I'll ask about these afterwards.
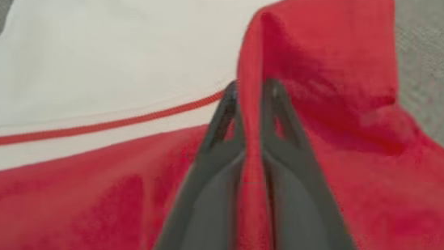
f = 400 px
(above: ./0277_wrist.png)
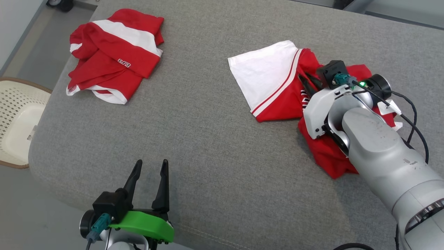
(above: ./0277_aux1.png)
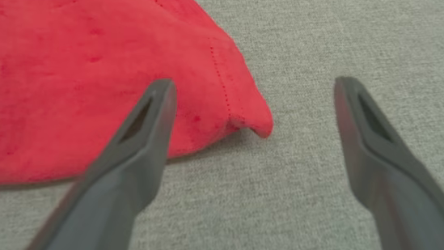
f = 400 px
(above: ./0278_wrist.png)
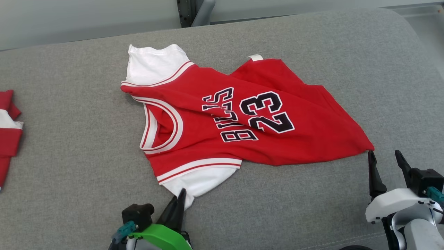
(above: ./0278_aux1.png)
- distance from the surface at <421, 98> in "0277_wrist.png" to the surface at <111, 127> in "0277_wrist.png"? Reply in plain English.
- A straight line from the surface at <421, 98> in "0277_wrist.png" to the surface at <111, 127> in "0277_wrist.png" would be 11.2 centimetres long.
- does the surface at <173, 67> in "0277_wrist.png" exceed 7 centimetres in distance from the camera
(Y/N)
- Y
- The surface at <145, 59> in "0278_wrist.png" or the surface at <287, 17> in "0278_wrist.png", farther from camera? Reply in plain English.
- Between the surface at <145, 59> in "0278_wrist.png" and the surface at <287, 17> in "0278_wrist.png", the more distant from the lens is the surface at <287, 17> in "0278_wrist.png".
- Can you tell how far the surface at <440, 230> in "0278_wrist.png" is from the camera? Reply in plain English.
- The distance from the camera to the surface at <440, 230> in "0278_wrist.png" is 6.9 centimetres.
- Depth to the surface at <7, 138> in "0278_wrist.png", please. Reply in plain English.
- The z-distance from the camera to the surface at <7, 138> in "0278_wrist.png" is 15.3 centimetres.
